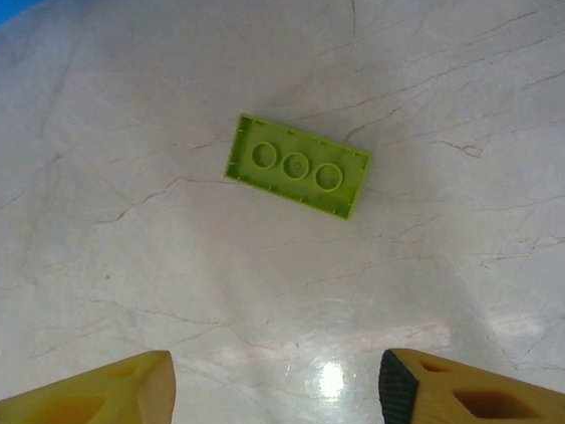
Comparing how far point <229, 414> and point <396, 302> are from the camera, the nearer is point <396, 302>.
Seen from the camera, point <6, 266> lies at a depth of 261 millimetres.
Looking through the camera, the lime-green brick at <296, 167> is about 187 millimetres away.
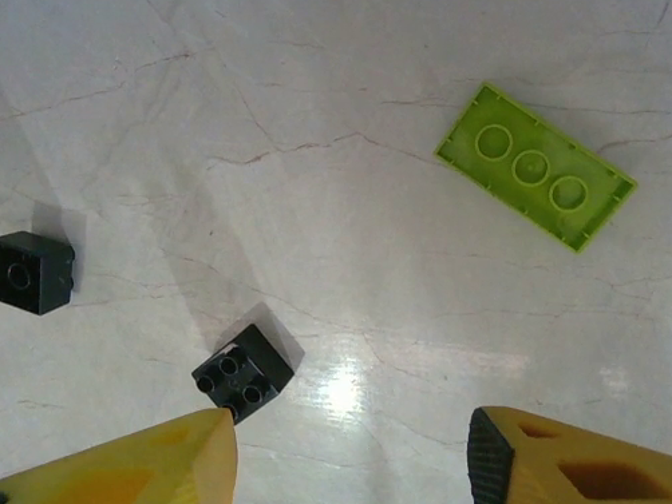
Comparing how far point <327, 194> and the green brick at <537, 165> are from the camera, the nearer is the green brick at <537, 165>.
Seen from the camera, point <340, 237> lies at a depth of 225 millimetres.
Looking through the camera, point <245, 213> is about 235 millimetres away.
